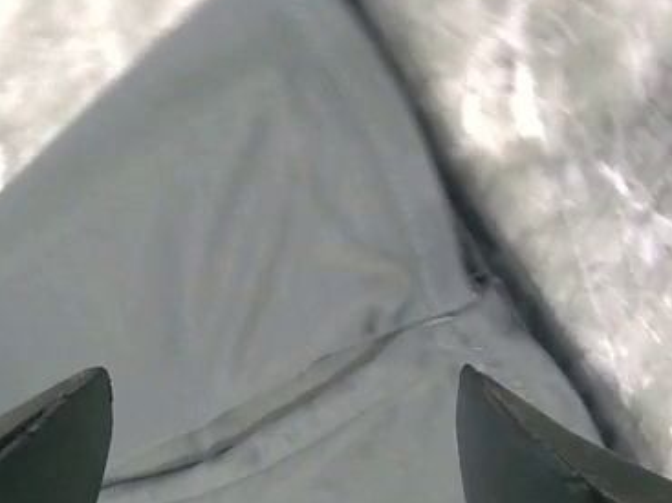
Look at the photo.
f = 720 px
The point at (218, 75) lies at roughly 9.7 inches from the camera.
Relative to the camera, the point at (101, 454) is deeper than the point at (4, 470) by 1.8 inches.
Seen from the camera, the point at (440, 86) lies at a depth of 8.7 inches.
